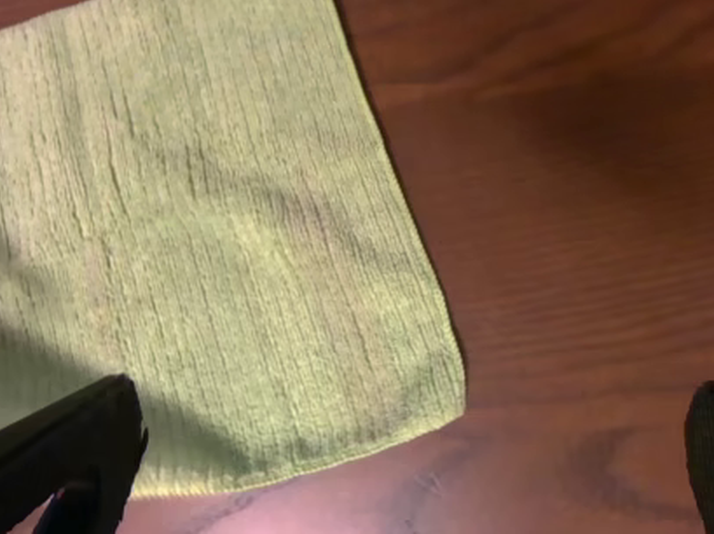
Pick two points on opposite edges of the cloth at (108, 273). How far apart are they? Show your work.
Real span ≈ 29.3 cm
Edges: (25, 24), (182, 492)
Span in the image = √((182 - 25)² + (492 - 24)²) = 494 px
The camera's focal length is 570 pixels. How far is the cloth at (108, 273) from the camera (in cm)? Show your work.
Depth = focal length × real span / span in the image = 570 × 29.3 / 494 = 33.8 cm
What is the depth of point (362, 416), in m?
0.289
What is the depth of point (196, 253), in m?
0.311
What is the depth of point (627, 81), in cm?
30.5
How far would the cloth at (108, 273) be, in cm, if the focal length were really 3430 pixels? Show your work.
Depth = focal length × real span / span in the image = 3430 × 29.3 / 494 = 203.4 cm
